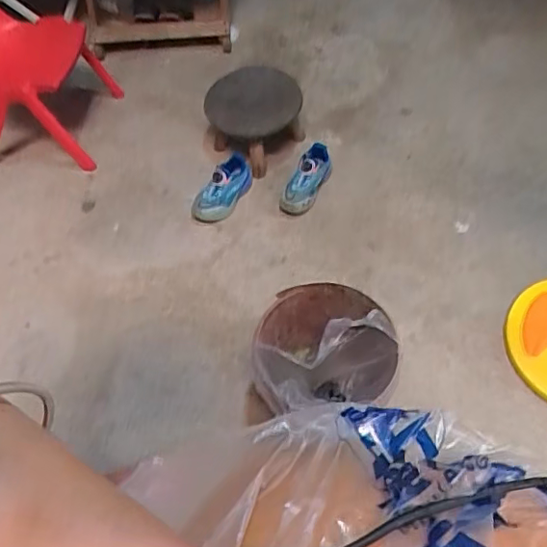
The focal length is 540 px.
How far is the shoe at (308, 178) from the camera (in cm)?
124.0
